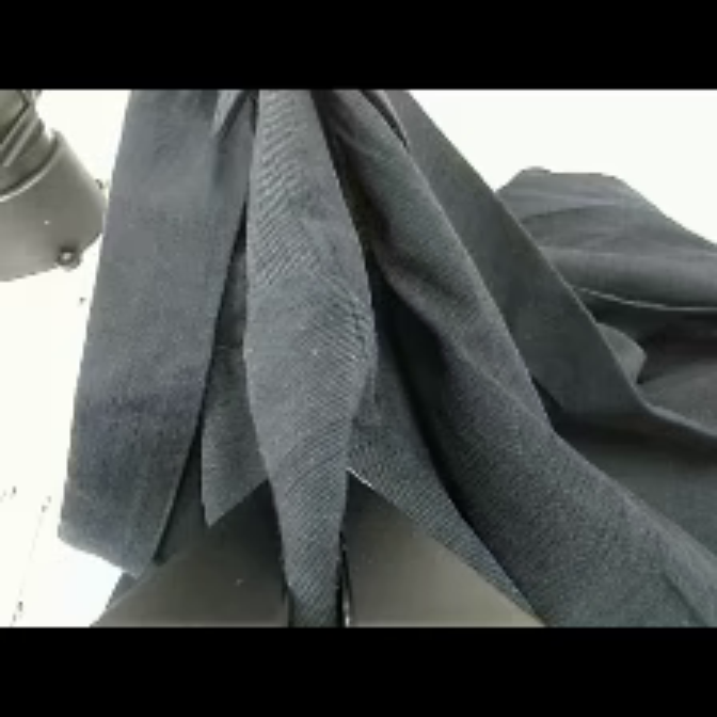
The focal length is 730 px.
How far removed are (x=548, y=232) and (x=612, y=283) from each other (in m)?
0.07

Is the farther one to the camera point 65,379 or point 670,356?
point 65,379

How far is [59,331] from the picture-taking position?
58.6 cm

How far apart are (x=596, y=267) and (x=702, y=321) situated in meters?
0.06

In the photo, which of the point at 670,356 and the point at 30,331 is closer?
the point at 670,356

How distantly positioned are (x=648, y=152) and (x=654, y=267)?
159mm

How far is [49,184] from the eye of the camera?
59.6cm

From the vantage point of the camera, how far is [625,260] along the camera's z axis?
367mm

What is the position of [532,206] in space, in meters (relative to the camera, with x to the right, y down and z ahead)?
(0.131, -0.113, 0.435)

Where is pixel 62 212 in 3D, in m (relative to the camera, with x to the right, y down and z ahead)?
(-0.207, -0.154, 0.613)

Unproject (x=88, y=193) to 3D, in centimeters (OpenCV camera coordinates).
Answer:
(-19.2, -17.6, 63.3)

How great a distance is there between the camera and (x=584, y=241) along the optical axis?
0.41m

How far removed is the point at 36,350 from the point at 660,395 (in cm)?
44.9

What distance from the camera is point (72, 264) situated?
62.7 centimetres

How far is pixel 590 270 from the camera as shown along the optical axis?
36.9 cm

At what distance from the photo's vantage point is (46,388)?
54.3cm

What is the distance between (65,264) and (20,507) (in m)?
0.24

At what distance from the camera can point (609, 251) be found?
1.290ft

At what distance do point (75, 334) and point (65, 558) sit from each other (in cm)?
20.7

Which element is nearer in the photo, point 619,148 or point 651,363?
point 651,363

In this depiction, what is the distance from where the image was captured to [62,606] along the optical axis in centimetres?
41.1
